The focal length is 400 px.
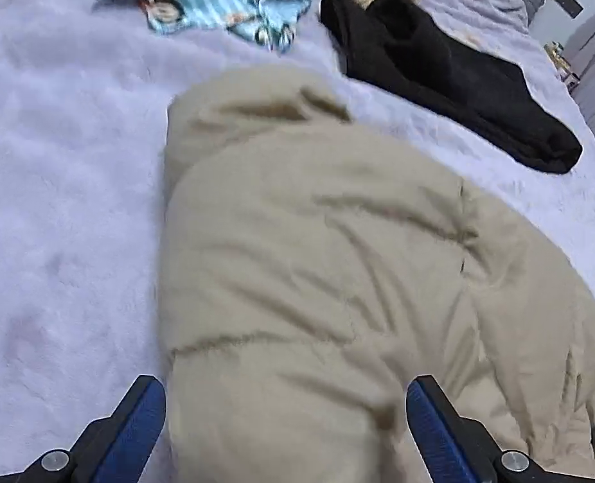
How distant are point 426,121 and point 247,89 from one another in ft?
0.997

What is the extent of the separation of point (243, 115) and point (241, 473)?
0.164m

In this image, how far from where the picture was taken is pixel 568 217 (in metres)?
0.519

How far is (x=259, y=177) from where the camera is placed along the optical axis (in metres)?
0.166

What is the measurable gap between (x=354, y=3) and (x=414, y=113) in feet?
0.700

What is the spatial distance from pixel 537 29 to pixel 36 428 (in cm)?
222.4

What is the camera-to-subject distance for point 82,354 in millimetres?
186

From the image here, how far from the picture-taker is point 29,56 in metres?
0.279

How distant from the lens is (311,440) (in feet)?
0.395

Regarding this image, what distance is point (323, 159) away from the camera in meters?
0.171

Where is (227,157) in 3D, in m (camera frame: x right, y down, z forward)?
(-0.031, -0.038, 0.177)

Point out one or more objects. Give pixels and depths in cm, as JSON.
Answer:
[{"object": "black garment", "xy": [442, 75], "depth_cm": 48.2}, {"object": "beige puffer jacket", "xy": [346, 300], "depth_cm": 14.3}]

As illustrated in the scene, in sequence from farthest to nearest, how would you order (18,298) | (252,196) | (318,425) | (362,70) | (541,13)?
(541,13) > (362,70) > (18,298) > (252,196) > (318,425)

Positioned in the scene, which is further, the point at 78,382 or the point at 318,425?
the point at 78,382

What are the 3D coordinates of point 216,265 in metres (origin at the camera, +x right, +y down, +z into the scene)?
(-0.031, 0.009, 0.151)

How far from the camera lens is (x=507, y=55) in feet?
2.818

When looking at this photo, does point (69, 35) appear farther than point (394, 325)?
Yes

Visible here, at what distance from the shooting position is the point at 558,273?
19.0 centimetres
